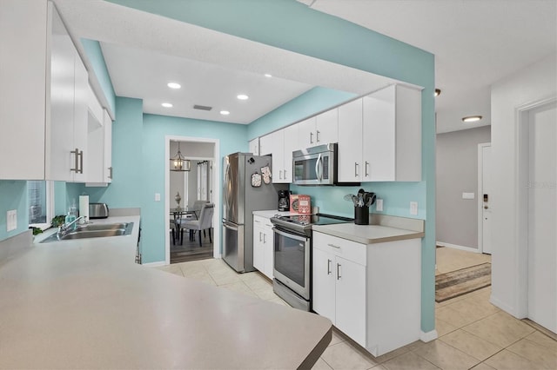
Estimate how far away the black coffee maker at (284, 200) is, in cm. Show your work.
Edge pixels: (283, 190), (283, 211)
Actual size ≈ 33.1 cm
Apparent size = 211 - 190 = 21 px
Focal length ≈ 270 px
Depth = focal length * actual size / apparent size = 270 * 33.1 / 21 = 425.6 cm
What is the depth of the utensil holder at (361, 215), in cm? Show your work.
Edge pixels: (364, 205), (364, 225)
Actual size ≈ 19.6 cm
Apparent size = 225 - 205 = 20 px
Depth = focal length * actual size / apparent size = 270 * 19.6 / 20 = 264.6 cm
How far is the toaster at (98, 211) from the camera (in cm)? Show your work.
Edge pixels: (88, 210), (108, 210)
Actual size ≈ 24.4 cm
Apparent size = 108 - 88 = 20 px
Depth = focal length * actual size / apparent size = 270 * 24.4 / 20 = 329.4 cm
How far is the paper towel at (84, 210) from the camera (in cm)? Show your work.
Edge pixels: (84, 195), (83, 222)
Actual size ≈ 30.2 cm
Apparent size = sqrt((84 - 83)^2 + (222 - 195)^2) = 27 px
Depth = focal length * actual size / apparent size = 270 * 30.2 / 27 = 302.0 cm
